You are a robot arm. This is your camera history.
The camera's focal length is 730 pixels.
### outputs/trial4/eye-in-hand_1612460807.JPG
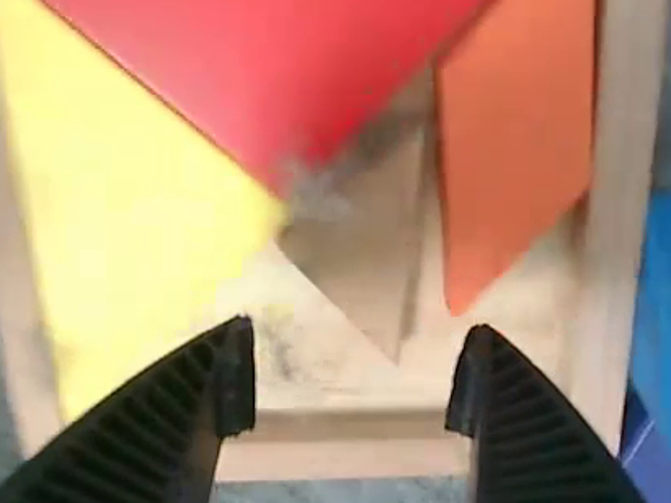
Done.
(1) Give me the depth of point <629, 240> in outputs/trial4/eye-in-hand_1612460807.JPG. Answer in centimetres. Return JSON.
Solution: {"estimate_cm": 14}
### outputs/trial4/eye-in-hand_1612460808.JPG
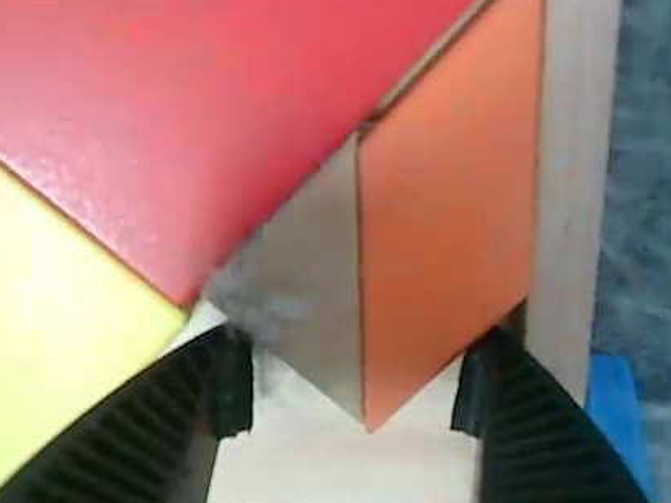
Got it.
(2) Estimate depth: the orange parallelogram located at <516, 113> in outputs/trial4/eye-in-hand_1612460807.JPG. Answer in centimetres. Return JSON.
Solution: {"estimate_cm": 13}
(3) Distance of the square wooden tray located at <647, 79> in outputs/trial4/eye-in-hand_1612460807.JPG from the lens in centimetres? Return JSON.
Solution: {"estimate_cm": 13}
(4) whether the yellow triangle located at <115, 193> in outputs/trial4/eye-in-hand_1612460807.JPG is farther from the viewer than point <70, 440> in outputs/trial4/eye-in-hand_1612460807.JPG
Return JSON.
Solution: {"estimate": true}
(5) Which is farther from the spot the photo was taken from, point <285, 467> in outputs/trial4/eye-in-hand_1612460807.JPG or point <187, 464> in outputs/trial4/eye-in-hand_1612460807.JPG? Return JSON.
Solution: {"estimate": "point <285, 467> in outputs/trial4/eye-in-hand_1612460807.JPG"}
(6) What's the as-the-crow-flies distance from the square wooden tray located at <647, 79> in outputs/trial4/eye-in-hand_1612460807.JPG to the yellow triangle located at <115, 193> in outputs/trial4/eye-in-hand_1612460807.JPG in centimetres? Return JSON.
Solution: {"estimate_cm": 10}
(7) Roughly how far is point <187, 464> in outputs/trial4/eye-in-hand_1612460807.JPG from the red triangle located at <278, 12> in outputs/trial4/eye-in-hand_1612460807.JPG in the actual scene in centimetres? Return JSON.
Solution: {"estimate_cm": 7}
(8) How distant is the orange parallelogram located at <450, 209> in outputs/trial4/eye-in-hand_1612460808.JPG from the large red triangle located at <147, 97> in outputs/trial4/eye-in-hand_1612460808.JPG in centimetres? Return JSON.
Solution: {"estimate_cm": 5}
